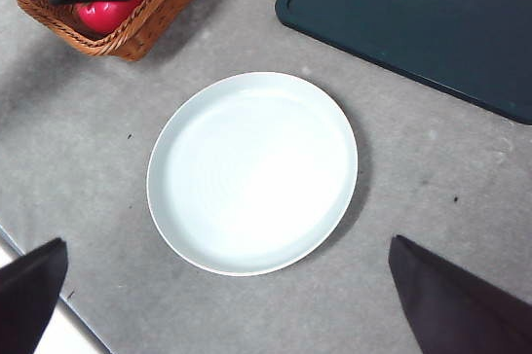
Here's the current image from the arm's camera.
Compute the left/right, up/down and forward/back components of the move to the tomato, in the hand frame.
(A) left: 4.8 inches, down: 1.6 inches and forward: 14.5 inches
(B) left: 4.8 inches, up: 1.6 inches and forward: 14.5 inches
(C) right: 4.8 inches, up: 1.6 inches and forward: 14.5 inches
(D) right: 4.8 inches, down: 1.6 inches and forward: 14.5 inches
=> B
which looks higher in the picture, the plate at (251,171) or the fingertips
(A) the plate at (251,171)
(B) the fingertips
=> A
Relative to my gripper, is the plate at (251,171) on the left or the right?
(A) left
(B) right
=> B
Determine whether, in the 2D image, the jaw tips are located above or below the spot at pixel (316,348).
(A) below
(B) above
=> B
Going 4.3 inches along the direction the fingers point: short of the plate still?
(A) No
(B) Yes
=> B
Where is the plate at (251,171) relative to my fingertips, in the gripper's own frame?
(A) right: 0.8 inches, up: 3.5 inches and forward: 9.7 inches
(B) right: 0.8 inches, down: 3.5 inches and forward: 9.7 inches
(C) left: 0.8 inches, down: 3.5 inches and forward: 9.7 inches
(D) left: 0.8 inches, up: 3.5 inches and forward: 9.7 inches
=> B
